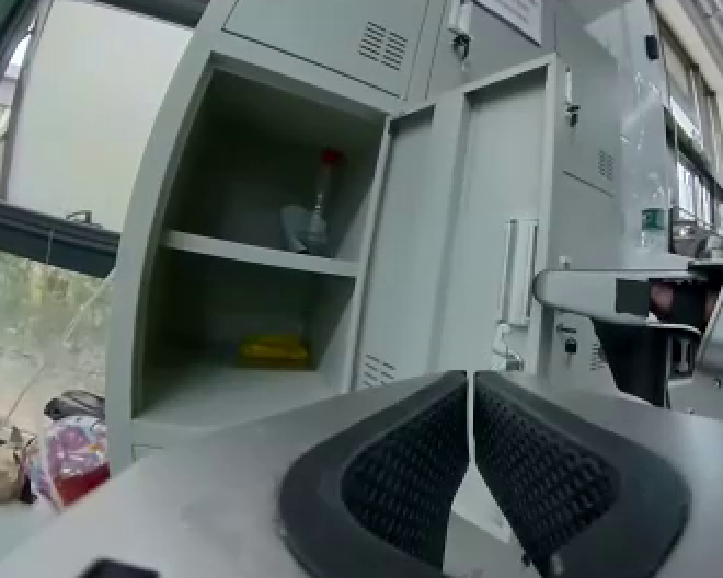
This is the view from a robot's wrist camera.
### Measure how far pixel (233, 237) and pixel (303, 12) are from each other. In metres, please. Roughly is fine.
approx 0.46 metres

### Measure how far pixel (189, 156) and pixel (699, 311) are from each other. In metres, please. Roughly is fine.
approx 0.55 metres

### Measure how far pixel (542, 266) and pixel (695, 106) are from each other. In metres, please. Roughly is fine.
approx 5.49 metres

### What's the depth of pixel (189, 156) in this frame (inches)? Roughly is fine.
Roughly 17 inches.

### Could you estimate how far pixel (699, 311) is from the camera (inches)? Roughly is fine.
About 5 inches from the camera.

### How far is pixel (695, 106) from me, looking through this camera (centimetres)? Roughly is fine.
Roughly 255 centimetres from the viewpoint.

